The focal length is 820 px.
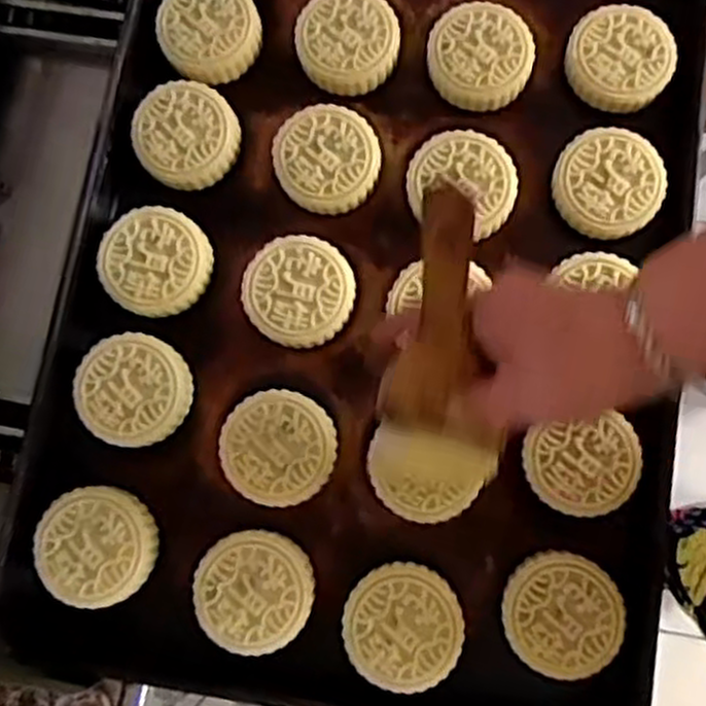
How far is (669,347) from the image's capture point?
36.8 centimetres

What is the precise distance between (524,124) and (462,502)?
26.0 centimetres

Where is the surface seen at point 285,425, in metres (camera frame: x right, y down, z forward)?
(-0.042, 0.045, 0.520)

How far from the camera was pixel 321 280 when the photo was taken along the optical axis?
53.3cm

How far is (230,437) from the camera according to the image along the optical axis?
0.520m

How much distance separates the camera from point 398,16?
58.0 centimetres

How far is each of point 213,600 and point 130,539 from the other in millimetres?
64

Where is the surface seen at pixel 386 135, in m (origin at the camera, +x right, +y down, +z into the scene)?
(0.023, -0.152, 0.565)

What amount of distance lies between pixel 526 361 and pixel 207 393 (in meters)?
0.239

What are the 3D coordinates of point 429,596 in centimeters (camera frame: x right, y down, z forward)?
(4.6, 14.4, 50.0)

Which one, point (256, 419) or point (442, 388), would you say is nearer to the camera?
point (442, 388)

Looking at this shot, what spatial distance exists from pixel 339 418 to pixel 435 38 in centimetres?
26.5

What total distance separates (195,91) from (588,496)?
1.212 ft

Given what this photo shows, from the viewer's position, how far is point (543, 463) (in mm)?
505

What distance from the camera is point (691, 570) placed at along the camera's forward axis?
3.156ft

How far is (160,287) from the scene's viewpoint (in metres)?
0.540

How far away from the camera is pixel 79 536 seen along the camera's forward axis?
522mm

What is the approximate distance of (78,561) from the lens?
519mm

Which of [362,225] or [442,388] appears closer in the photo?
[442,388]

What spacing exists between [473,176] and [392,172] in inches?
2.36

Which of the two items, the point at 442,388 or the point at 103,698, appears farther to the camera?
the point at 103,698
